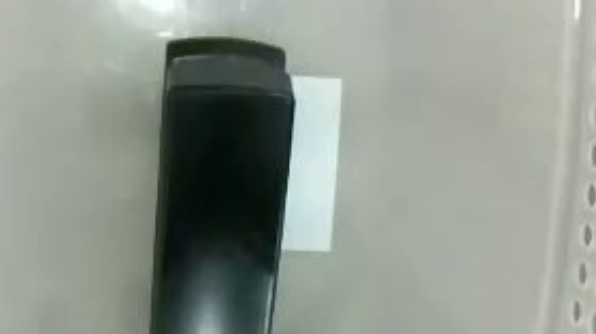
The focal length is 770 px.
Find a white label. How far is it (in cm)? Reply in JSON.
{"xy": [316, 164], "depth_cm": 21.9}
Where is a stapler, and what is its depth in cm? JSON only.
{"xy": [218, 258], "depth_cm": 17.3}
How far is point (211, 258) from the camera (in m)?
0.173
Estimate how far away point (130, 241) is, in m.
0.223
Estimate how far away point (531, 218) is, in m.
0.221
